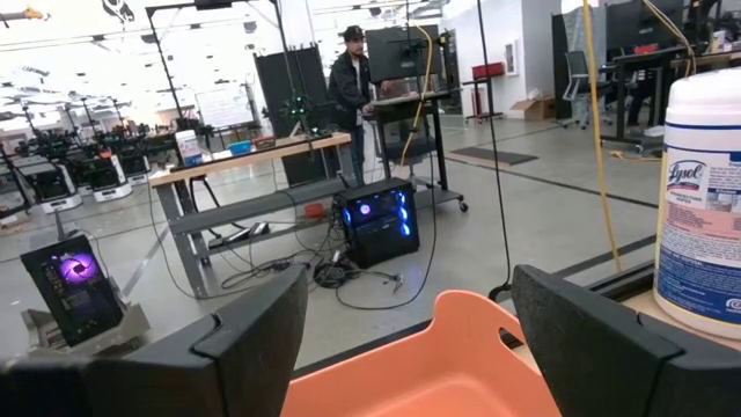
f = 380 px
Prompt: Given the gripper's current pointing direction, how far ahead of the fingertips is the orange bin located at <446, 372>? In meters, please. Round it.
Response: about 0.16 meters

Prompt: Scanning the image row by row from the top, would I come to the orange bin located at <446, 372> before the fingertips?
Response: no

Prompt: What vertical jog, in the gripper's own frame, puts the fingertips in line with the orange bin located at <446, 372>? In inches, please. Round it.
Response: down: 7 inches

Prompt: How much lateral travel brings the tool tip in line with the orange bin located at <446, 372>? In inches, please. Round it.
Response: right: 2 inches

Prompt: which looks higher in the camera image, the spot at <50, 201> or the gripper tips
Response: the spot at <50, 201>

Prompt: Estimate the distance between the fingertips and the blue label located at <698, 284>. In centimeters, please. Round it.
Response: about 28 centimeters

